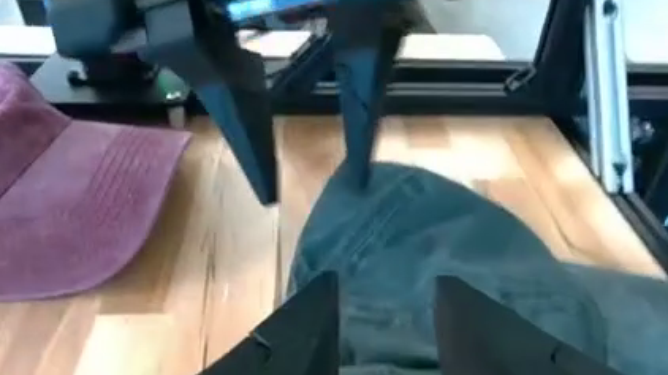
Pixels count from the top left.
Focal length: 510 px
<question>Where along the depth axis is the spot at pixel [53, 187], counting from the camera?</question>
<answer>I'd estimate 27.7 centimeters.</answer>
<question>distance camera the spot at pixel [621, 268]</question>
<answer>It's roughly 30.5 centimeters from the lens.</answer>
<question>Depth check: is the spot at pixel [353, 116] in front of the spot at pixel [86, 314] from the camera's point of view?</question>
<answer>yep</answer>
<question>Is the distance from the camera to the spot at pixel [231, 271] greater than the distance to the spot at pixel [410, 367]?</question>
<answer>yep</answer>
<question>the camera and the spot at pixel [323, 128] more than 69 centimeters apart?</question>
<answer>nope</answer>
